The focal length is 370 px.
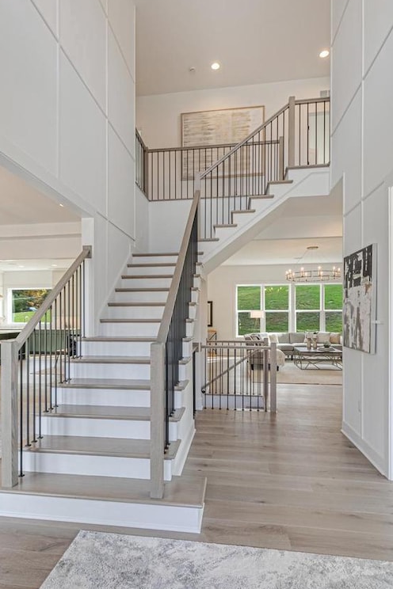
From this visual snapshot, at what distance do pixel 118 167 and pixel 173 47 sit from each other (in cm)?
320

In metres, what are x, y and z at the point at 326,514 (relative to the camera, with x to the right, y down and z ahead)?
(0.86, 1.46, 2.44)

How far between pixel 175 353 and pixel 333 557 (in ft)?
5.52

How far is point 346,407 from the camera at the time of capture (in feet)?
13.5

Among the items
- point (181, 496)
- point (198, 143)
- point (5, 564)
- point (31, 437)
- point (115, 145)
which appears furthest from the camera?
point (198, 143)

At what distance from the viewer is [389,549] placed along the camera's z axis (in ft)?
6.91

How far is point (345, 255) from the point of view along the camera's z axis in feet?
13.9

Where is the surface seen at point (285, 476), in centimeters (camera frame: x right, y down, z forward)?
(72, 149, 300)

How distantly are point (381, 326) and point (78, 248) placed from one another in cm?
553

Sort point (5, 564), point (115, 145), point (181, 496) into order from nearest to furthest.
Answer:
point (5, 564), point (181, 496), point (115, 145)

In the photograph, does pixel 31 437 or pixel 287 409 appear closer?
pixel 31 437

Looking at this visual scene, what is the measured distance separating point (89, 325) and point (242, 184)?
15.2ft

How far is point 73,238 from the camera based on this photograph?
276 inches

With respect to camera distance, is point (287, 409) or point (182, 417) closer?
point (182, 417)

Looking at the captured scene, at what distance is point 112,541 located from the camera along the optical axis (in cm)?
211

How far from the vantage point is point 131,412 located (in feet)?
9.86

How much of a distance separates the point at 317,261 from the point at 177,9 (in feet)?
28.7

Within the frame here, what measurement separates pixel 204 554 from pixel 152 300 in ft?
9.82

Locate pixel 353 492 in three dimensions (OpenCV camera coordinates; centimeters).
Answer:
(117, 148, 278)

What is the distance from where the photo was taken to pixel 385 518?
2429 mm

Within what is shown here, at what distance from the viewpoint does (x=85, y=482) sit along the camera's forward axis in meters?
2.47

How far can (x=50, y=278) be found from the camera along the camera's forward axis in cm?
1378

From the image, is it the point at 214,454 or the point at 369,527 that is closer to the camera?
the point at 369,527
